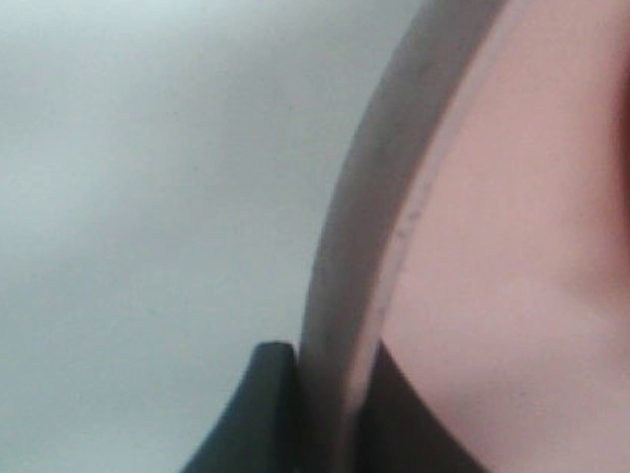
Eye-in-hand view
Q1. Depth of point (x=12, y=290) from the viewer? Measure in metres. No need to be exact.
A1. 0.22m

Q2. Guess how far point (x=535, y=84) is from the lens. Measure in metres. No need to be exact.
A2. 0.13m

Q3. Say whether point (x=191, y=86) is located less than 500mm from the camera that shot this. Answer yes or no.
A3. yes

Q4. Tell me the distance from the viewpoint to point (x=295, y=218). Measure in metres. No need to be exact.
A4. 0.25m

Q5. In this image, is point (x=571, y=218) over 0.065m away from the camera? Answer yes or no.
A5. yes

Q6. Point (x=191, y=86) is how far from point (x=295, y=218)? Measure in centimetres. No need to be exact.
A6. 6cm

